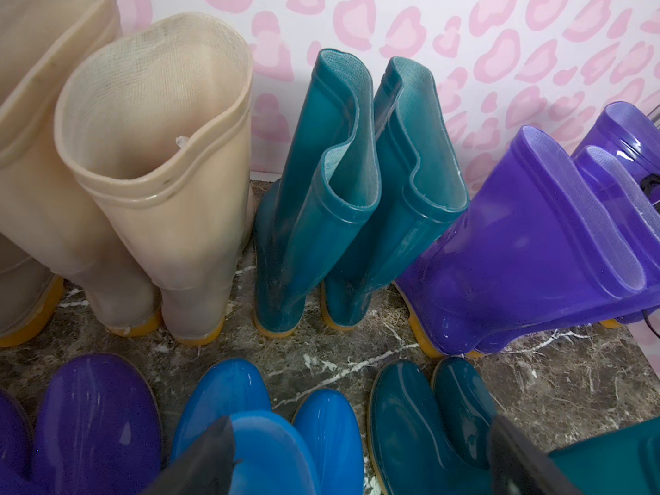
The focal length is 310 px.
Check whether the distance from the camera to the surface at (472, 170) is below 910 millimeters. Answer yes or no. yes
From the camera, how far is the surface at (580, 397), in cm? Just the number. 45.5
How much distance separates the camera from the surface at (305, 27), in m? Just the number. 0.404
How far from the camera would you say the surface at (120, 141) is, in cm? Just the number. 21.6
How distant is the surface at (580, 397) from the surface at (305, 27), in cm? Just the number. 65.1
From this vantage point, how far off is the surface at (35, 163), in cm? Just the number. 16.3
